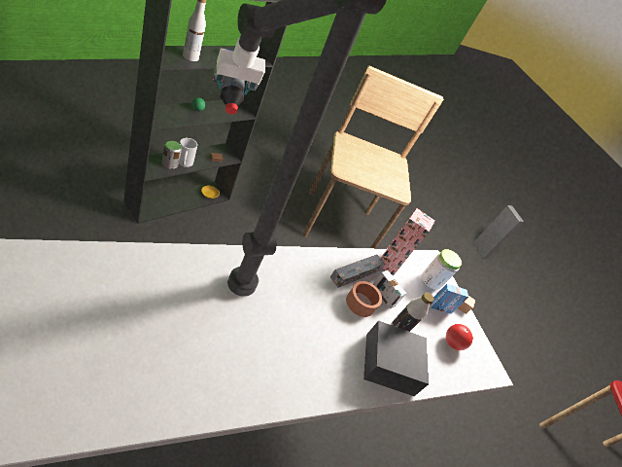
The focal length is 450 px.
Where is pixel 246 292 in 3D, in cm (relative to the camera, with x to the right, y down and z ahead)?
(-17.1, 15.5, 119.5)

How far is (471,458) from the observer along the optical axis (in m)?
1.95

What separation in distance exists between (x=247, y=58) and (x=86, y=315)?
693 mm

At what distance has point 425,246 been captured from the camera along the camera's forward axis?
2.83m

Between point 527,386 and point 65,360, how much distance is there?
2219 millimetres

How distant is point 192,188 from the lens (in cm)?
242.9

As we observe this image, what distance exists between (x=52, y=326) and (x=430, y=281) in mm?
1076

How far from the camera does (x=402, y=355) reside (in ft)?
3.86

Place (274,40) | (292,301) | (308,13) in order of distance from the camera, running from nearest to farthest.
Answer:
(308,13), (292,301), (274,40)

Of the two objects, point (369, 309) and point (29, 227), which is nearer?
point (369, 309)

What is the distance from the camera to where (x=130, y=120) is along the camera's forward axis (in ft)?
8.62

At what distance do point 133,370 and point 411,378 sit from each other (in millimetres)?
660

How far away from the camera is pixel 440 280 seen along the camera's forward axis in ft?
4.81

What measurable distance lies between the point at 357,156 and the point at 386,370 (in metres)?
1.45

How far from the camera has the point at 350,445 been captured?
70.60 inches

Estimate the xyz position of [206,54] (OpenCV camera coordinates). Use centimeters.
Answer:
(-41.2, -70.4, 178.6)

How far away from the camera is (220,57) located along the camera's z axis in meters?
1.07

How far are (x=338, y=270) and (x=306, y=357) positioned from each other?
0.971 feet

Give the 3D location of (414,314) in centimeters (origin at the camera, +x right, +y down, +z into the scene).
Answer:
(28.2, 22.1, 123.4)

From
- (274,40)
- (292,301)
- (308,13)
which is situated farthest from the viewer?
(274,40)

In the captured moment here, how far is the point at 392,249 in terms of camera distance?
1428 millimetres

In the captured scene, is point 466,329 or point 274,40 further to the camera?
point 274,40
